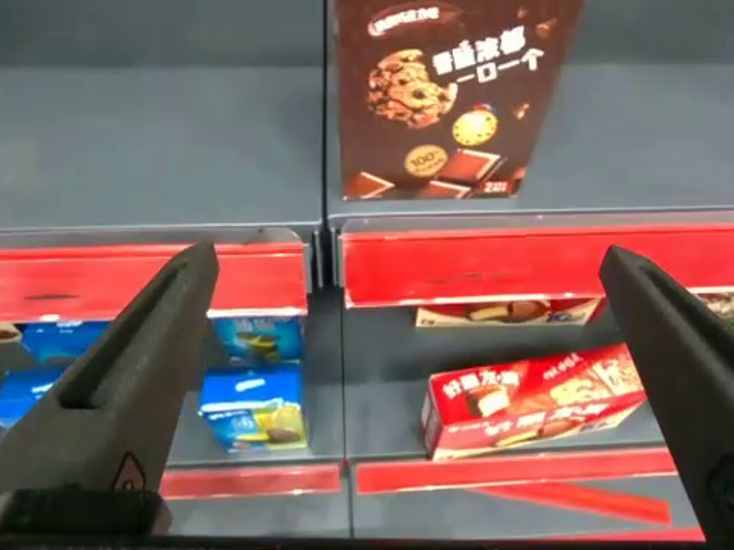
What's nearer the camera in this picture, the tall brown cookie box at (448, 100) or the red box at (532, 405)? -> the tall brown cookie box
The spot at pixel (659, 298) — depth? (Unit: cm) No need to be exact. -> 10 cm
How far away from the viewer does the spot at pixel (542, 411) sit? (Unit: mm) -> 493 mm
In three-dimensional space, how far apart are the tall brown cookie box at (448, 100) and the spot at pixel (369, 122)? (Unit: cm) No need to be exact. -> 4 cm
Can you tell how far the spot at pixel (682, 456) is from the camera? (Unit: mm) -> 91 mm
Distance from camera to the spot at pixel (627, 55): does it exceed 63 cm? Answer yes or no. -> no
